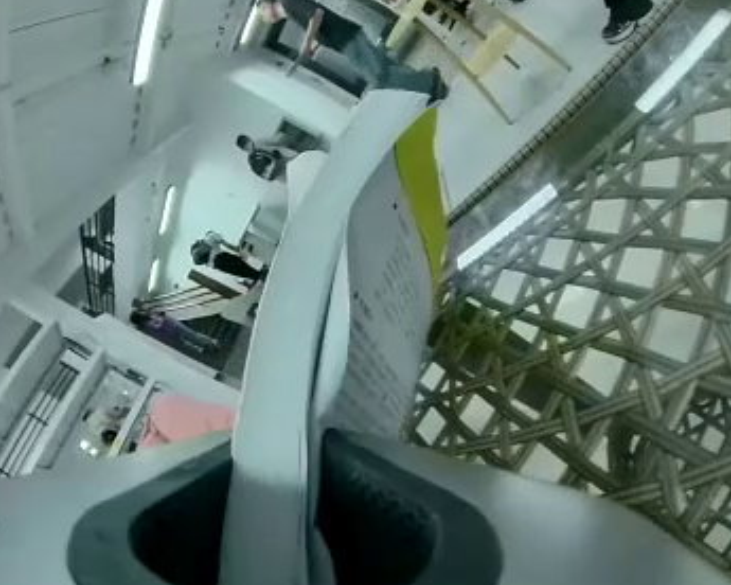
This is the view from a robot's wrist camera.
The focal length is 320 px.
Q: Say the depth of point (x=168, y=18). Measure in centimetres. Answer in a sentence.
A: Point (x=168, y=18) appears at a camera distance of 214.6 centimetres.
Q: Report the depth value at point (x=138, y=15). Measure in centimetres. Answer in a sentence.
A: Point (x=138, y=15) is at a depth of 189.3 centimetres.
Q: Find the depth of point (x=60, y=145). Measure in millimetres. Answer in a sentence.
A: The estimated depth of point (x=60, y=145) from the camera is 1938 millimetres.
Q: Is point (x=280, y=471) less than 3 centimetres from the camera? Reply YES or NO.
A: NO
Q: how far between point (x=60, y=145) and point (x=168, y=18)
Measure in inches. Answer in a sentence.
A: Point (x=168, y=18) lies at a distance from point (x=60, y=145) of about 66.8 inches.
